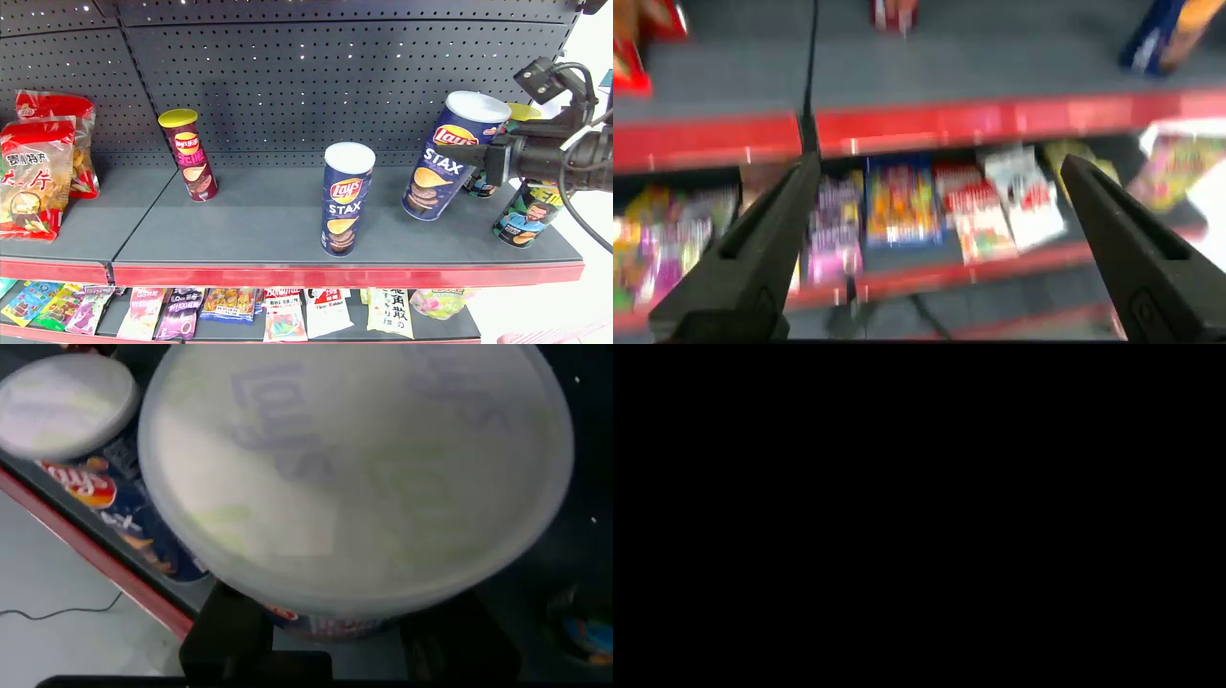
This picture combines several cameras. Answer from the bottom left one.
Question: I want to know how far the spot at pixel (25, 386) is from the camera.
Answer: 143 millimetres

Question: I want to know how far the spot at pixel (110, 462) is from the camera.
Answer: 147 millimetres

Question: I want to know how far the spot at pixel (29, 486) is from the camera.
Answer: 391 millimetres

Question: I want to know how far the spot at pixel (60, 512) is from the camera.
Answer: 373 millimetres

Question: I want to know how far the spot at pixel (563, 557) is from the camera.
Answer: 329 millimetres

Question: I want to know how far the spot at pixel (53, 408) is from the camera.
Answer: 137 millimetres

